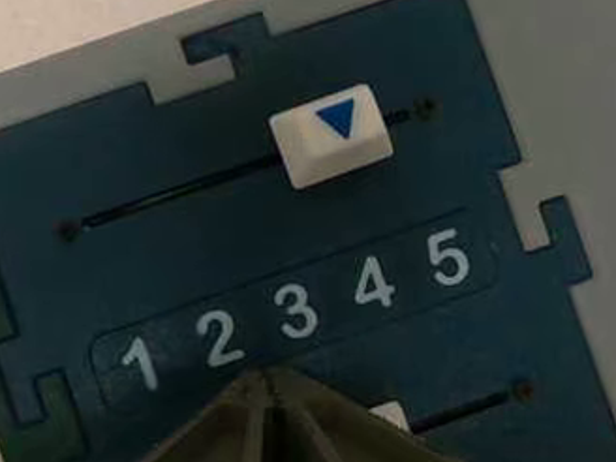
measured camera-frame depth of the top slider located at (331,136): 5.4 inches
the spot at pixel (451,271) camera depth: 6.1 inches
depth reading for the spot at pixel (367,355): 6.0 inches
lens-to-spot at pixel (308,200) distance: 6.0 inches
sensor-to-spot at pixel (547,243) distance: 6.2 inches
